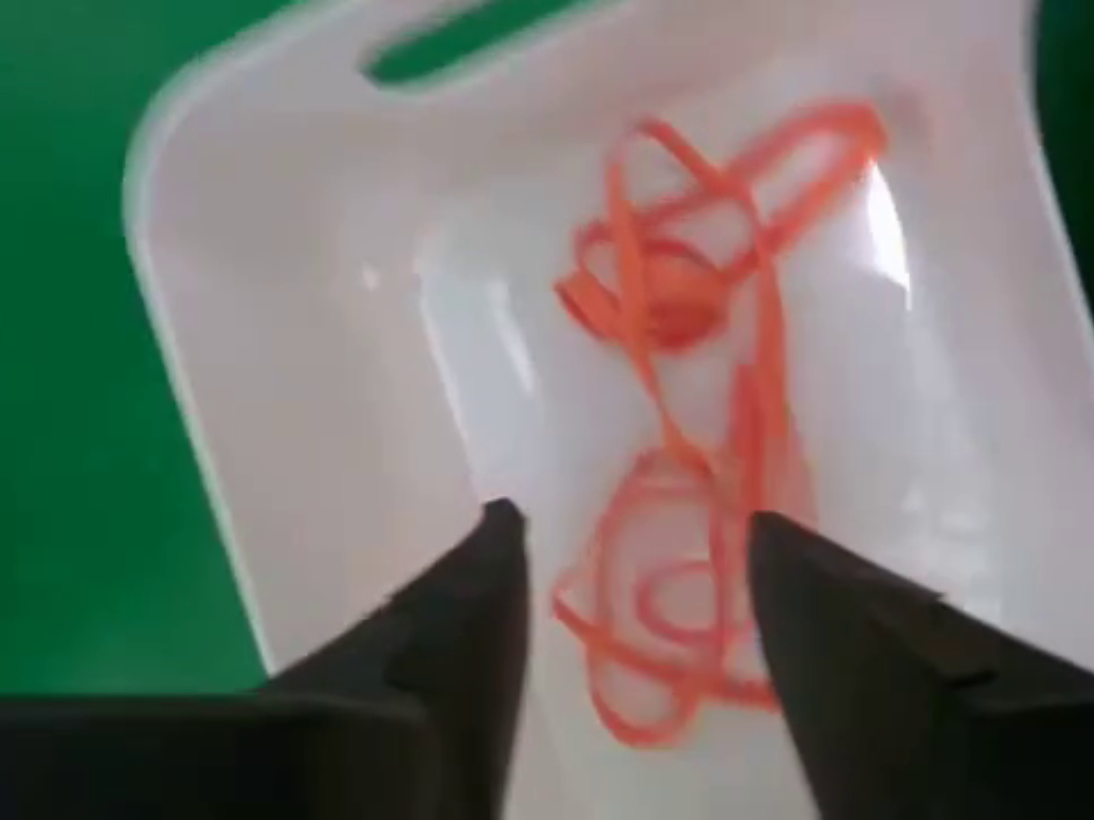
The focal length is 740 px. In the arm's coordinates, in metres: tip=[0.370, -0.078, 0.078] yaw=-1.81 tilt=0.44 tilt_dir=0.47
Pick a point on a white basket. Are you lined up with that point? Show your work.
White basket: pixel (267, 342)
Spot straight below the gripper: (703, 483)
Offset right in the image ≈ -0.077 m
Offset up in the image ≈ 0.031 m
Image right, in the arm's axes = (cos(yaw), sin(yaw)) = (cos(-1.81), sin(-1.81)) = (-0.237, -0.972)
Image up, in the arm's axes = (-sin(yaw), cos(yaw)) = (0.972, -0.237)
Move = offset right * image right + offset up * image up = -0.077 * (-0.237, -0.972) + 0.031 * (0.972, -0.237) = (0.048, 0.067) m
New position = tip + move = (0.370, -0.078) + (0.048, 0.067) = (0.418, -0.011) m
Distance to move = sqrt(0.048^2 + 0.067^2) = 0.082 m
Lined up (within 0.02 m)? 0.082 >= 0.02, so no
